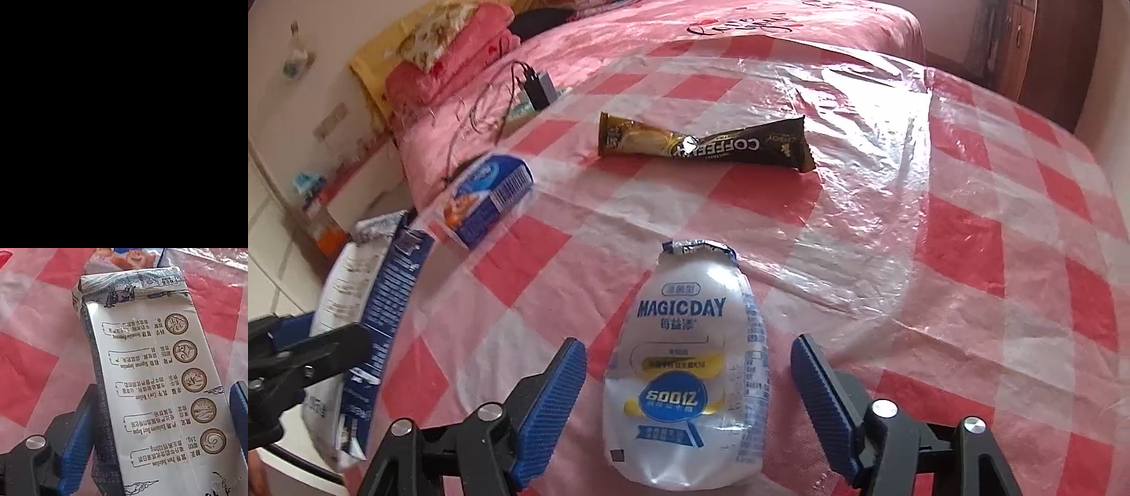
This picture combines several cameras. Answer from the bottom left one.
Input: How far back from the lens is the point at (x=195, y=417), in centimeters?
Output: The camera is 10.9 centimeters from the point at (x=195, y=417).
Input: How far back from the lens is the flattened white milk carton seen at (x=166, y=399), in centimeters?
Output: The camera is 11.1 centimeters from the flattened white milk carton seen at (x=166, y=399).
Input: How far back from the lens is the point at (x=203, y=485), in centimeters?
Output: The camera is 9.7 centimeters from the point at (x=203, y=485).
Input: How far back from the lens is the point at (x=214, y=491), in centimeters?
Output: The camera is 9.5 centimeters from the point at (x=214, y=491).
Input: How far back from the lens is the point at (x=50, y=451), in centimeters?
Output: The camera is 8.1 centimeters from the point at (x=50, y=451).
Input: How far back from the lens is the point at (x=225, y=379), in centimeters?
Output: The camera is 17.7 centimeters from the point at (x=225, y=379).
